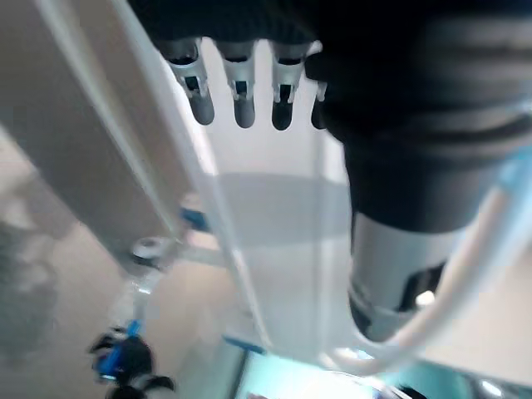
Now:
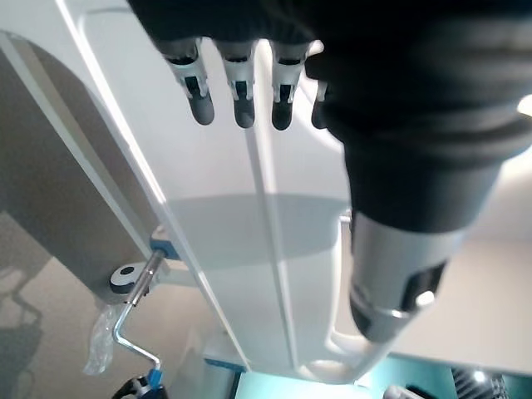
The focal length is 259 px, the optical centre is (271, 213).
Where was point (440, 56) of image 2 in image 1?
on the gripper
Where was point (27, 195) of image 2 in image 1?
[59, 160]
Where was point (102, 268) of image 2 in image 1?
[126, 239]
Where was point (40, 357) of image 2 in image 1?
[62, 317]
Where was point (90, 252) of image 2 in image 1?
[115, 222]
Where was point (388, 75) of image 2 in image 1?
on the gripper
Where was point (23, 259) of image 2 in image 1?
[53, 222]
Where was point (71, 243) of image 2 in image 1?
[98, 211]
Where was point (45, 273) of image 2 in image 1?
[71, 238]
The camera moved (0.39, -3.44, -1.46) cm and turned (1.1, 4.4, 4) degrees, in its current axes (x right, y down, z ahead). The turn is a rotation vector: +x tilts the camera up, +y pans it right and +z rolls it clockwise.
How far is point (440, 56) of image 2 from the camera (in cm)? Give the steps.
Same point in image 1: it moves with the camera, so can't triangulate
Depth by eye ≈ 4.4 cm
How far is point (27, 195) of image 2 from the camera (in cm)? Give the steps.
Same point in image 1: (59, 160)
Lens distortion: small
Corrected for the turn = (59, 160) rotated by (-1.1, -4.4, -4) degrees = (21, 178)
Parallax in y = 178 - 195 = -17 px
Pixels from centre = 178 - 213 = -35 px
Depth = (focal length * move down - pixels from centre * move ahead) / parallax = (259 * (-3.44) - (-35) * (-1.46)) / (-17) = (-890.96 - 51.1) / (-17) = -942.06 / (-17) = 55.4 cm
